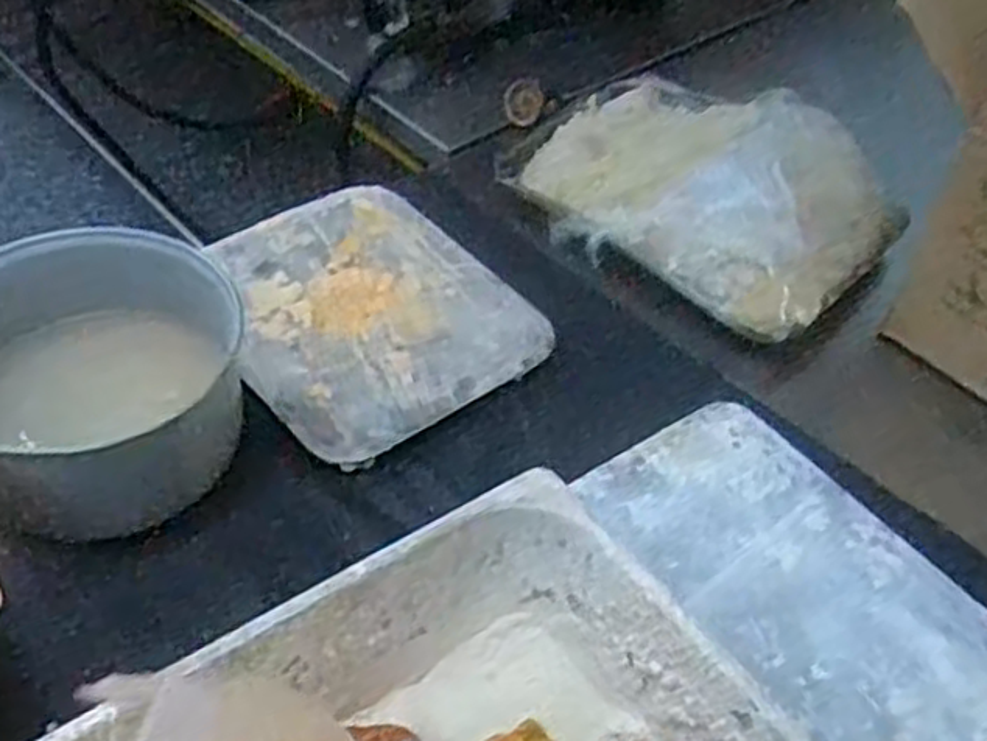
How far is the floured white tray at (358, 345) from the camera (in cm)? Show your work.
Endpoints: (246, 385), (473, 254)
Actual span ≈ 23.8 cm
Span in pixels = √((473 - 246)² + (385 - 254)²) = 262 px
Focal length ≈ 1010 px
Distance = focal length · actual span / span in pixels = 1010 · 23.8 / 262 = 91.7 cm
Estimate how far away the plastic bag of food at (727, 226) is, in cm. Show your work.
Endpoints: (563, 110), (872, 269)
Actual span ≈ 34.3 cm
Span in pixels = √((872 - 563)² + (269 - 110)²) = 348 px
Distance = focal length · actual span / span in pixels = 1010 · 34.3 / 348 = 99.5 cm
